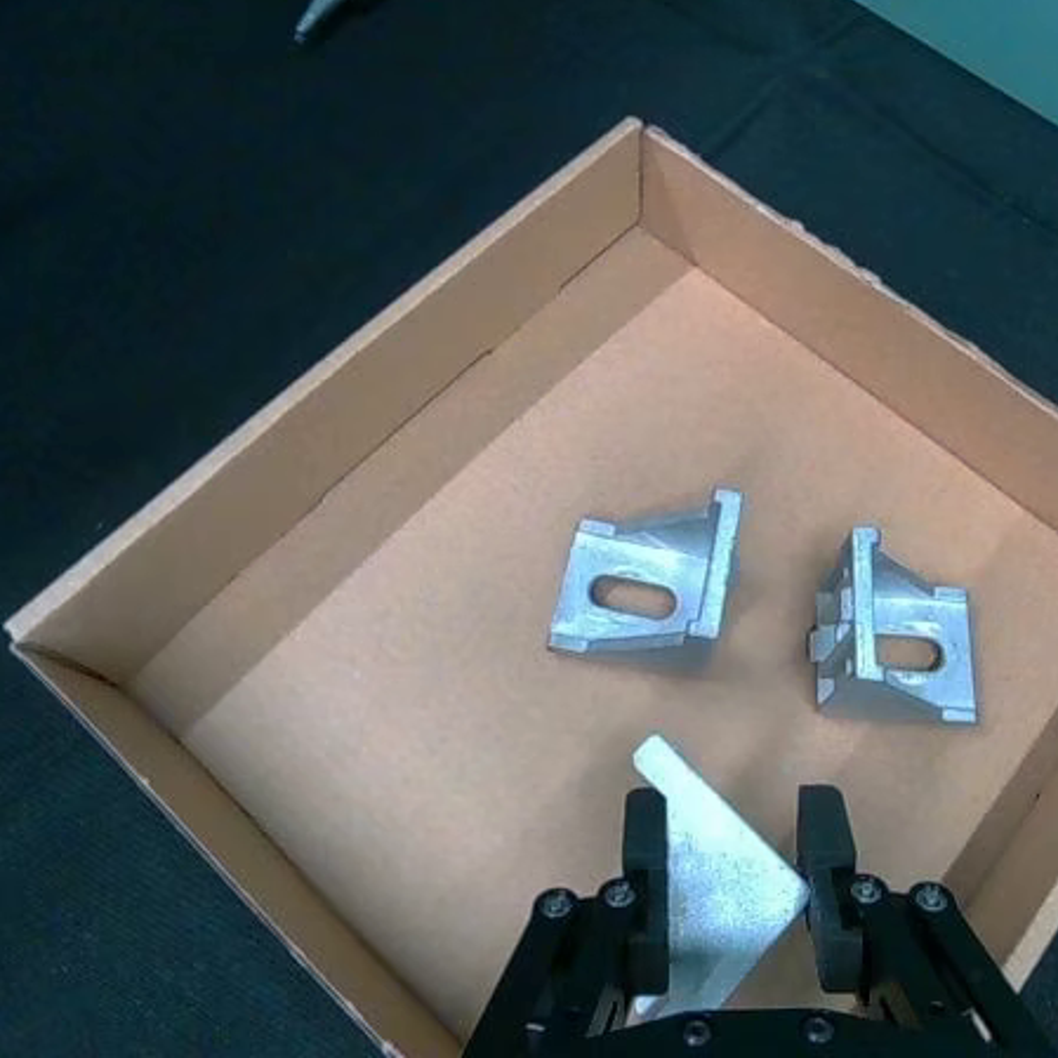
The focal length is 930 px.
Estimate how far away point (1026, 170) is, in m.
0.312
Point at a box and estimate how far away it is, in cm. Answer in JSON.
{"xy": [300, 646], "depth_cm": 23.2}
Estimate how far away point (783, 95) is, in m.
0.320
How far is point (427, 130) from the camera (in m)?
0.306
